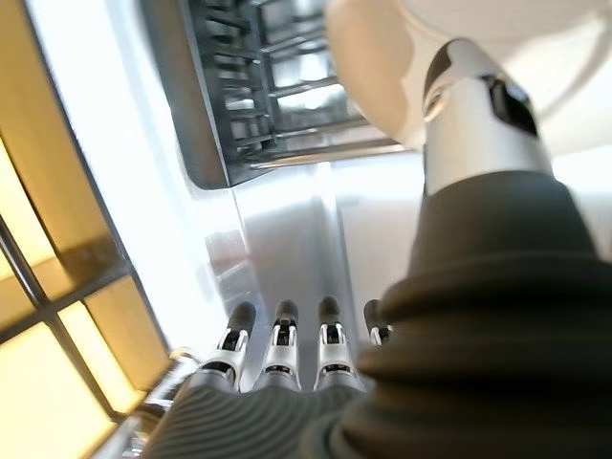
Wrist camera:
The estimated depth of point [74, 292] from the camera is 232 millimeters.
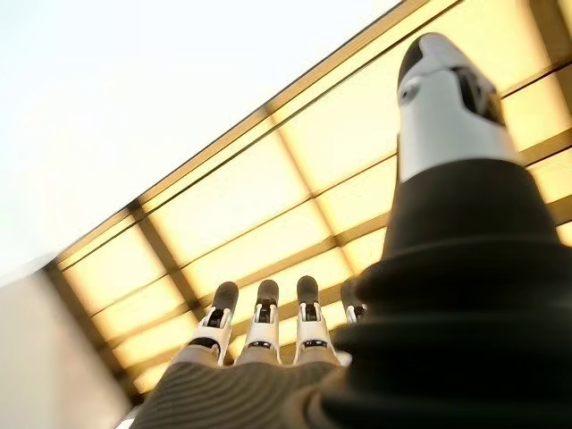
The estimated depth of point [398, 47] from the camera is 603 millimeters.
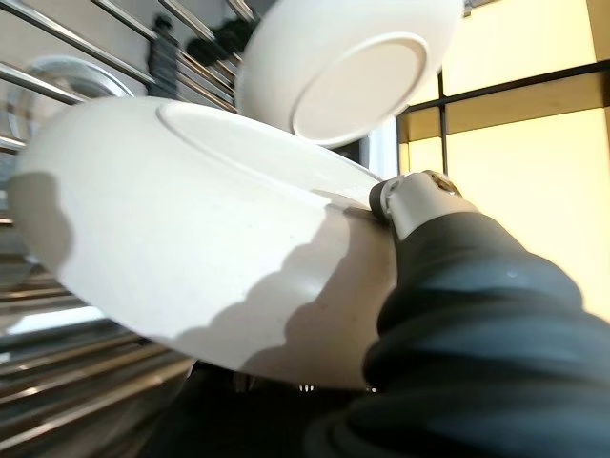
The estimated depth of point [441, 163] from the camera is 440 millimeters.
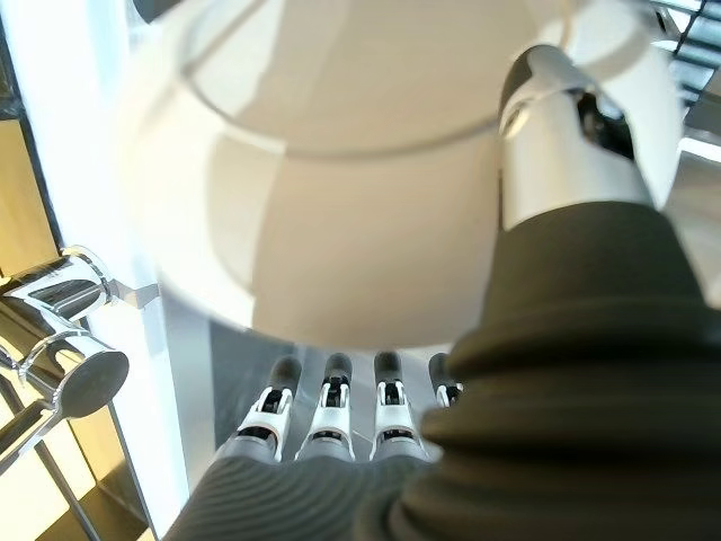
The estimated depth of point [63, 369] from the camera is 197 millimeters.
